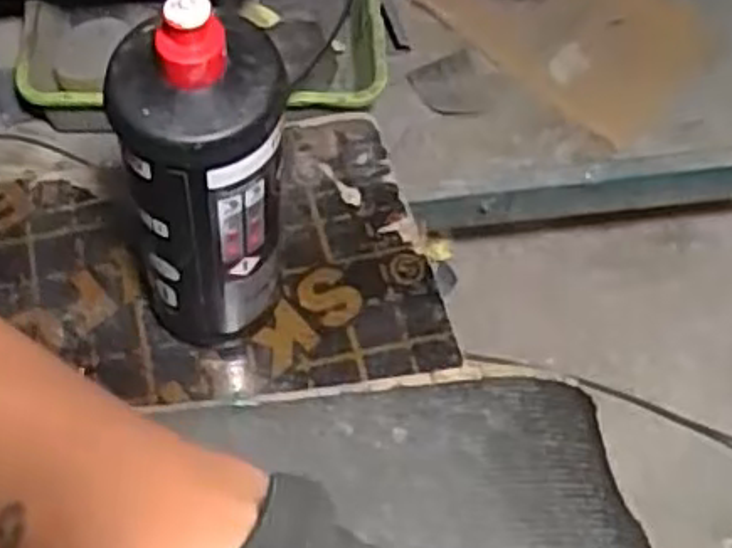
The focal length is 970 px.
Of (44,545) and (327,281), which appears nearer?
(44,545)

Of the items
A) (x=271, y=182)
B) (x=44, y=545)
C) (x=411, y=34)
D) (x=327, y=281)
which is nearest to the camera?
(x=44, y=545)

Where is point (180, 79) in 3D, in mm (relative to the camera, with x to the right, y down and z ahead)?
(-78, -82, 401)

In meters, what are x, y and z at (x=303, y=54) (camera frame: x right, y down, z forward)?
(-0.055, -0.194, 0.851)

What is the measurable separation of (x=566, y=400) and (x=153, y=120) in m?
0.33

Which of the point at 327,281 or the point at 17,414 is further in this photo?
the point at 327,281

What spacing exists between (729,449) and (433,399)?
312 mm

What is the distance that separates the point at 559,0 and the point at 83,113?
0.49m

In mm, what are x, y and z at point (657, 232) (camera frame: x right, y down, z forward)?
(244, -39, 888)

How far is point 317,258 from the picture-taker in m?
0.65

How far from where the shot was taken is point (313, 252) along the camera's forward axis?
649 mm

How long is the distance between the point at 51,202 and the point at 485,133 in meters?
0.43

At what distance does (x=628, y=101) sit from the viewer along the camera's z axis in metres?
0.96

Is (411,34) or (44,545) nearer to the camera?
(44,545)

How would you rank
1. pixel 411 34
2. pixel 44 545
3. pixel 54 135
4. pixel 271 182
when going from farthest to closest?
pixel 411 34
pixel 54 135
pixel 271 182
pixel 44 545

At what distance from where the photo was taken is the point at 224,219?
0.46 m

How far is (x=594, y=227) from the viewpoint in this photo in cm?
88.1

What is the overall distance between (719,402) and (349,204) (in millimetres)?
357

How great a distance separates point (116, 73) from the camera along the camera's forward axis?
411 millimetres

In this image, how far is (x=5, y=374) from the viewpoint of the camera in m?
0.21

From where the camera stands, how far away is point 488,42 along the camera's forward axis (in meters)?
1.00

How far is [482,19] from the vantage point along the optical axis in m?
0.99

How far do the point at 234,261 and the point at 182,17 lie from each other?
161 millimetres
